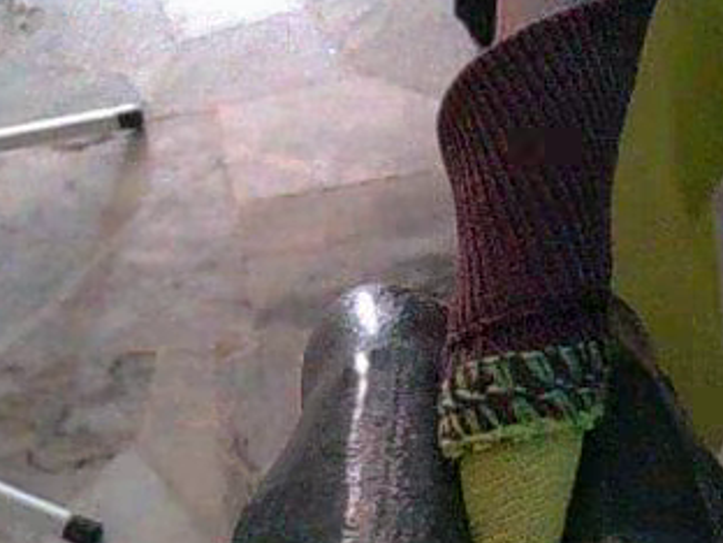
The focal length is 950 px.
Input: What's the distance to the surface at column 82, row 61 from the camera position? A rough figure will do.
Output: About 119 cm
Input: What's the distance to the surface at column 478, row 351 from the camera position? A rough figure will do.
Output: About 6 cm
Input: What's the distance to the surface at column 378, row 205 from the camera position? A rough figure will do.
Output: About 99 cm
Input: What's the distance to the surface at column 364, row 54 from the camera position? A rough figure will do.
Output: About 109 cm
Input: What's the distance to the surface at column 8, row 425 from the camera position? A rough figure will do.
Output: About 96 cm
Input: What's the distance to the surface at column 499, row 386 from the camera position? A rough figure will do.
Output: About 6 cm
